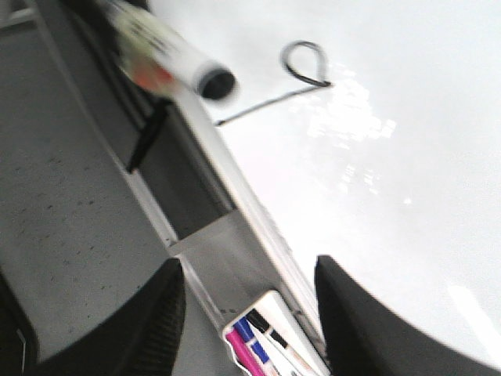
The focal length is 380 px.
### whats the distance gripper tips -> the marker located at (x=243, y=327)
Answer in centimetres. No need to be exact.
I'd put it at 37 cm.

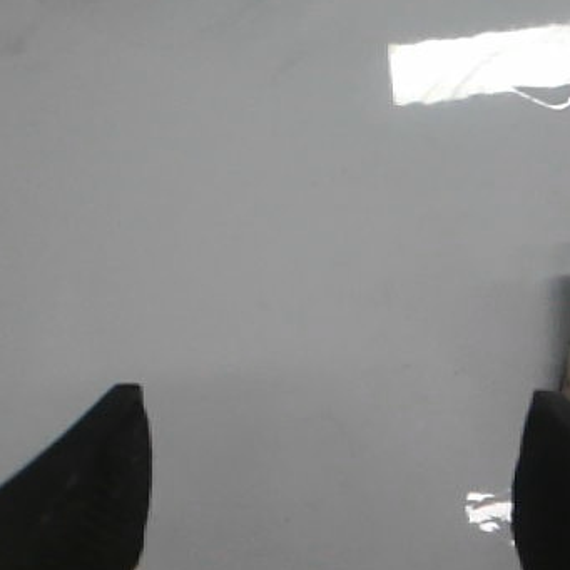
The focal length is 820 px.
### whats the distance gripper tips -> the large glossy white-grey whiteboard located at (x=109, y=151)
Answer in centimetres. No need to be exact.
I'd put it at 25 cm.

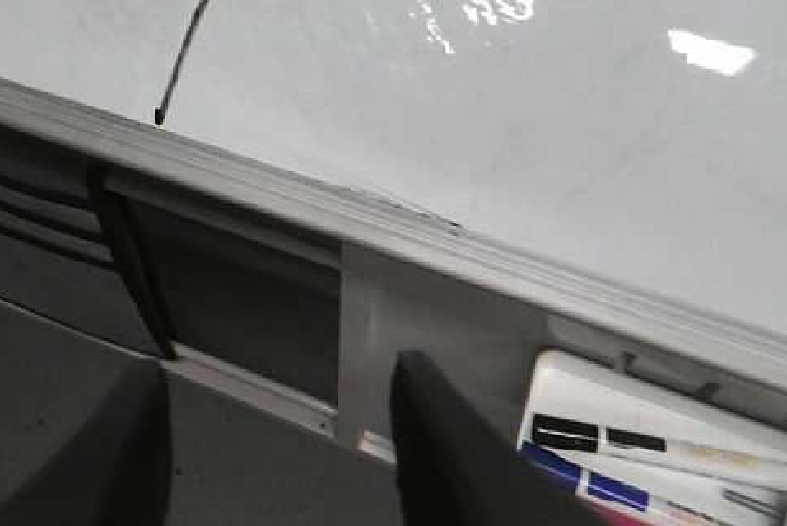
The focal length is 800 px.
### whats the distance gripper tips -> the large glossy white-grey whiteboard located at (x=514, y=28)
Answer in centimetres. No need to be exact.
I'd put it at 21 cm.

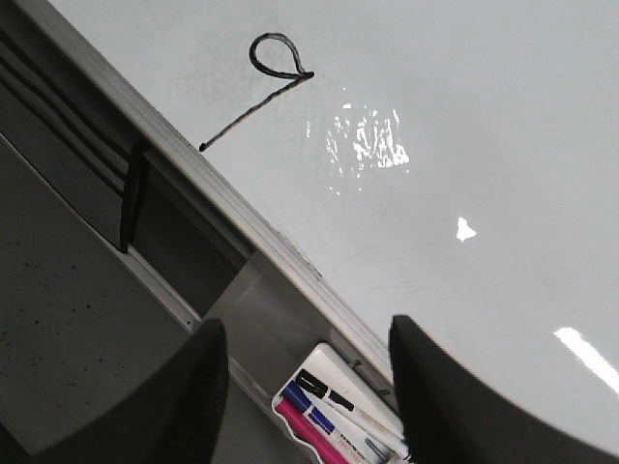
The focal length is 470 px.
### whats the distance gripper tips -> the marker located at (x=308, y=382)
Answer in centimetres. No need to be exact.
I'd put it at 38 cm.

